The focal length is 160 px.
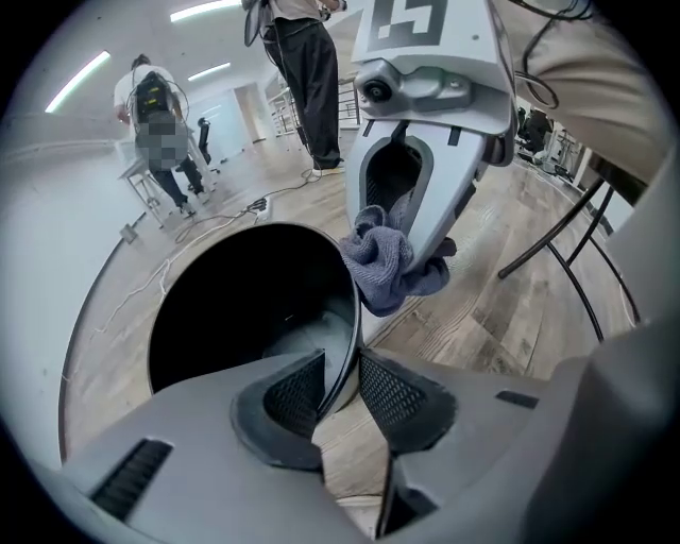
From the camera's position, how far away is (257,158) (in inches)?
79.01

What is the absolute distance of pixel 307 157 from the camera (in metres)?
1.37

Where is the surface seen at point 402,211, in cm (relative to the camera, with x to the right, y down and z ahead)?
(4.3, -4.2, 10.5)

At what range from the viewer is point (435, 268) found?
0.388 feet

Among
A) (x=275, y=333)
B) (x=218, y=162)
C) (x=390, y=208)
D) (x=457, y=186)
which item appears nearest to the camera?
(x=457, y=186)

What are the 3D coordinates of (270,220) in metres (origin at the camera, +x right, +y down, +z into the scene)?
(-0.331, -0.240, 0.700)

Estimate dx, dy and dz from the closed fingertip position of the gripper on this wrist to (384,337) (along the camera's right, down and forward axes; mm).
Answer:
(82, 85, 207)

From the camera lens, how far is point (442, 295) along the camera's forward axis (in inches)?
13.82

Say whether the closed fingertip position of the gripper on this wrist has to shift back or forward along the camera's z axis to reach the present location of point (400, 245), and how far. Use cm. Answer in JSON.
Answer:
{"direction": "back", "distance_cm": 1.9}

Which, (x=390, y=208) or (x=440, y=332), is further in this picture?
(x=440, y=332)

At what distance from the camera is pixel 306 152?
1.56m

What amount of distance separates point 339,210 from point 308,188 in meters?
0.35

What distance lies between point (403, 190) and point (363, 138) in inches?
2.12

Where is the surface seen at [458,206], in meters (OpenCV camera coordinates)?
(0.068, -0.038, 0.078)

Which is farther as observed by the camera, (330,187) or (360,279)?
(330,187)

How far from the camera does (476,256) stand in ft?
1.33

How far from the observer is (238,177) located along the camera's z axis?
1.45m

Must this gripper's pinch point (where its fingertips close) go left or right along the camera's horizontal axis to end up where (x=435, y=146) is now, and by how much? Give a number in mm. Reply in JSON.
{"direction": "right", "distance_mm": 46}

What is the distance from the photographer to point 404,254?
0.303ft

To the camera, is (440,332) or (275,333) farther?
(440,332)

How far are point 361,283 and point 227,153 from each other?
5878 mm

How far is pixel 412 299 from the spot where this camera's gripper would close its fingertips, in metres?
0.30

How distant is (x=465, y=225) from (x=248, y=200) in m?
1.20

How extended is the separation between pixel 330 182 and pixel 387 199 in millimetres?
878

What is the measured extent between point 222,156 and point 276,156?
3.62 metres

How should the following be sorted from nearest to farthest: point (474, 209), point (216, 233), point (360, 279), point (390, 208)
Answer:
point (360, 279), point (390, 208), point (474, 209), point (216, 233)

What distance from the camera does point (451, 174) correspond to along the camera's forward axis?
0.07 metres
